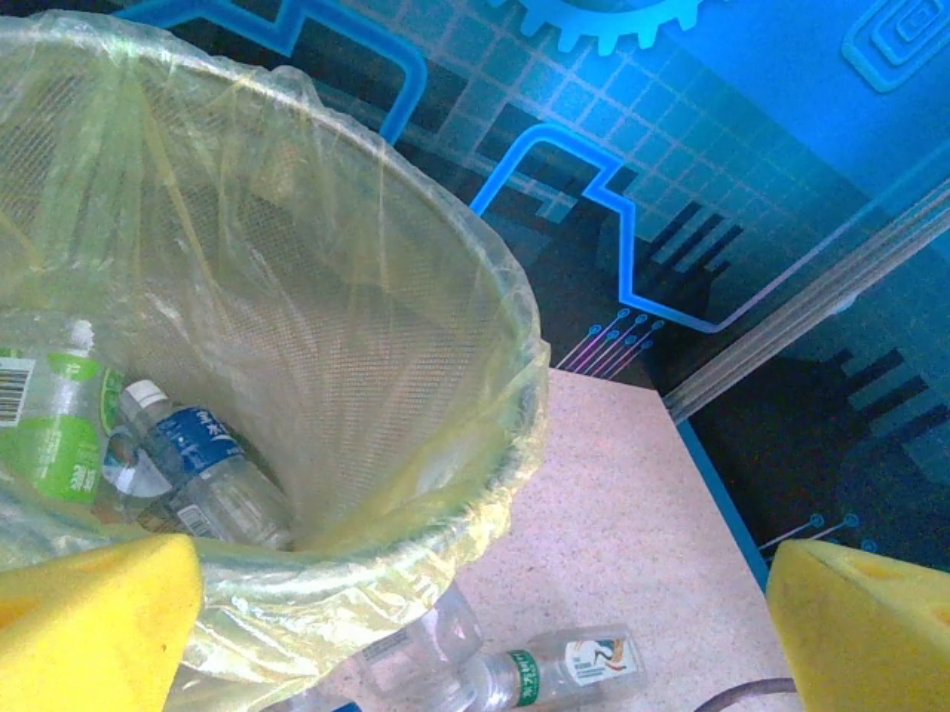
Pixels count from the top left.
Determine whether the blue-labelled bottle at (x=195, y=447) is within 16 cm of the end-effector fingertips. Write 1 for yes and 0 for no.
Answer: 0
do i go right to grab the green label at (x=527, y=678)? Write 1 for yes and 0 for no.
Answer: 1
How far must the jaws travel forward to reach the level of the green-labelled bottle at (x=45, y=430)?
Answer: 160 mm
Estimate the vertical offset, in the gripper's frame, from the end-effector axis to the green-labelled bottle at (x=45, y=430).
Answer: 86 mm down
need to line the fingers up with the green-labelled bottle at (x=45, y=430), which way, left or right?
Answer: left
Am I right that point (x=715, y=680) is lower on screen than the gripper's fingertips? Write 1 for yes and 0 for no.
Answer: 1
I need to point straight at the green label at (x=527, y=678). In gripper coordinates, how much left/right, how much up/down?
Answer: 35 mm right, 343 mm down
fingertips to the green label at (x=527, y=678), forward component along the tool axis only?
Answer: 209 mm
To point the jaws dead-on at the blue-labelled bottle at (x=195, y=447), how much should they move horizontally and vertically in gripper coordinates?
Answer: 194 mm left, 158 mm down
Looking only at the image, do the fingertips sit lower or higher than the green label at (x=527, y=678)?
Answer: higher
